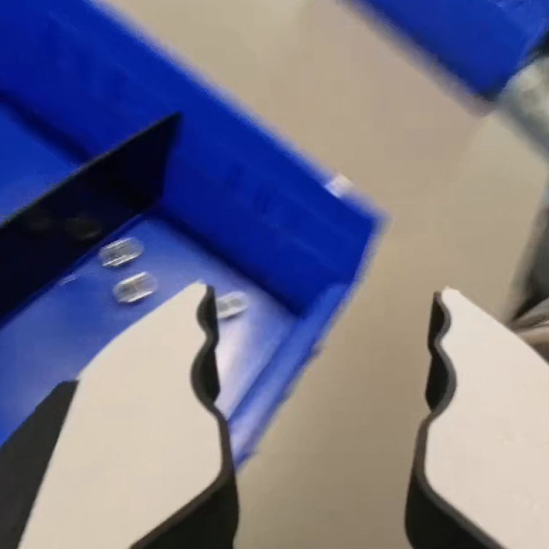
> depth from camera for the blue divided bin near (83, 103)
About 0.347 m.
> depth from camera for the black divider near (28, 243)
About 0.257 m.
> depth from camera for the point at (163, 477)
About 0.071 m.
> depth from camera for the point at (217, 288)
About 0.338 m.
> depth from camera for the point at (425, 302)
About 0.391 m.
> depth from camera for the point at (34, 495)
About 0.070 m.
